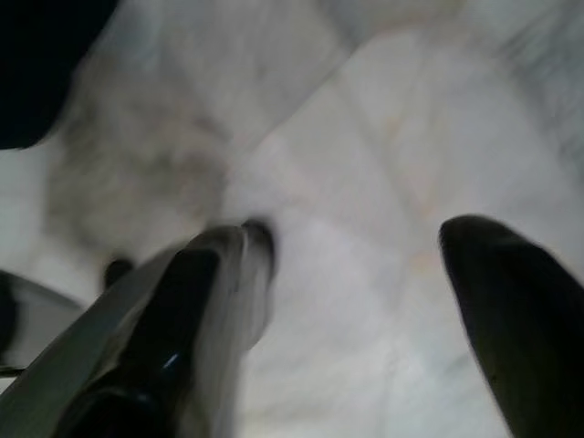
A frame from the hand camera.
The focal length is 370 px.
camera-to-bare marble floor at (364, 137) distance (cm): 54.5
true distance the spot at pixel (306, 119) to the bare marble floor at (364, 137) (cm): 9.0
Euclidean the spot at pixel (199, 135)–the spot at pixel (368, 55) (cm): 27.5
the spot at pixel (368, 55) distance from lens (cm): 52.7
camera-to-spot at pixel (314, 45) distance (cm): 52.9
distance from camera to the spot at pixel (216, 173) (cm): 56.5
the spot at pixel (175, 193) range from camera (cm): 57.4
